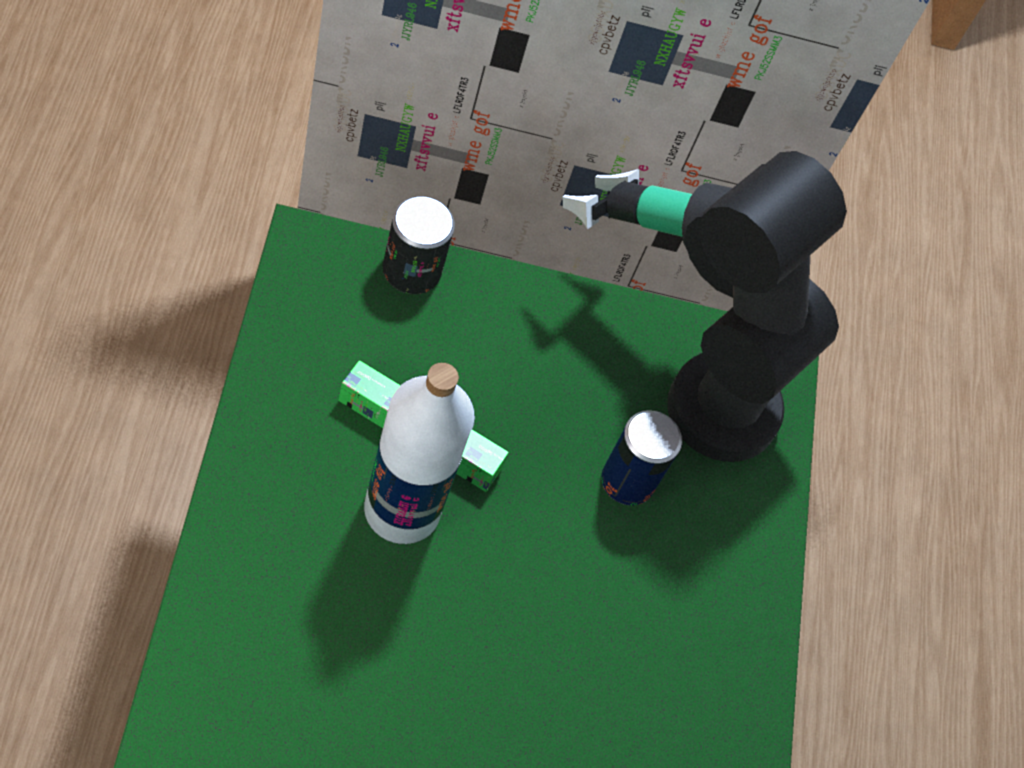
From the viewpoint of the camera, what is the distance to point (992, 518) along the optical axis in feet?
8.944

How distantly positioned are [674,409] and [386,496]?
0.400 m

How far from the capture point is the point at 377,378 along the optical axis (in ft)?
6.132

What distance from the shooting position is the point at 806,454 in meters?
1.981

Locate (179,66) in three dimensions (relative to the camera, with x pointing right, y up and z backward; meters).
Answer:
(-0.590, 0.563, -2.867)

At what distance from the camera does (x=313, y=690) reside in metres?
1.722

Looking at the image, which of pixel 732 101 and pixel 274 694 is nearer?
pixel 274 694

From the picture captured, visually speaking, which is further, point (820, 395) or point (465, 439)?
point (820, 395)

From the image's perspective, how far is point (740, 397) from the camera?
1.837 meters

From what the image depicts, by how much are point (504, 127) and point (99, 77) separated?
0.900 m

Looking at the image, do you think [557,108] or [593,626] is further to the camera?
[557,108]

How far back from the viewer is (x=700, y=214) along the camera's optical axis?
5.784 ft

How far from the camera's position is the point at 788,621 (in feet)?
6.123

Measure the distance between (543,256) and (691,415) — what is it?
2.230 feet

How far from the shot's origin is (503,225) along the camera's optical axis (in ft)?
8.191

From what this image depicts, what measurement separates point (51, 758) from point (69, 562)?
29.4 cm

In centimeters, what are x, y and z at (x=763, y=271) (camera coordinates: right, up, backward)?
(26.1, 11.7, -167.5)
